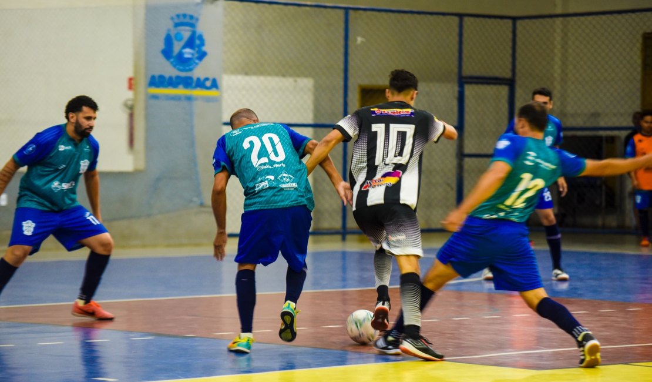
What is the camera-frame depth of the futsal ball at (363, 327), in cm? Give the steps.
Edges: (361, 309), (361, 344)
Physical size across the line of sight ≈ 24.8 cm
Size in the image = 344 - 309 = 35 px
Focal length ≈ 2060 px
Distance from the camera = focal length * physical size / size in the image = 2060 * 24.8 / 35 = 1459.7 cm
